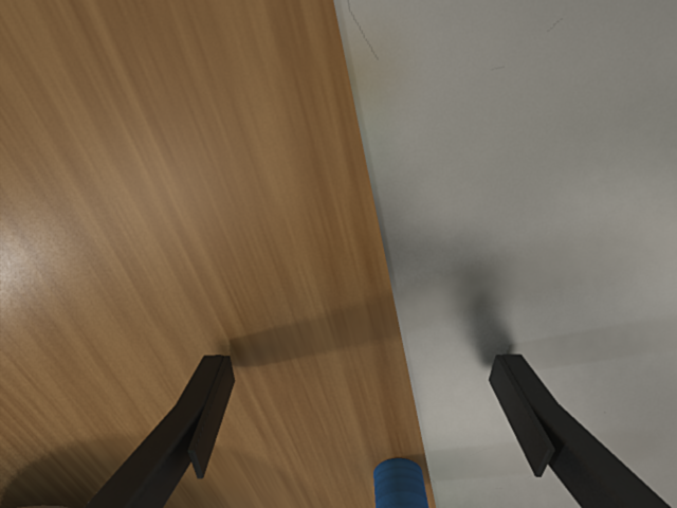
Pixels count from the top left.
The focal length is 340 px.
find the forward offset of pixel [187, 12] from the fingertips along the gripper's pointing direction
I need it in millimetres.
10 mm
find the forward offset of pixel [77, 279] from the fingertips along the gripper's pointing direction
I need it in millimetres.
9 mm
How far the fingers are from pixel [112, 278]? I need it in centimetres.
10.1 cm
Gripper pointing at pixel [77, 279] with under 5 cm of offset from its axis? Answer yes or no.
No
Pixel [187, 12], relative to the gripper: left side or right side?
Left
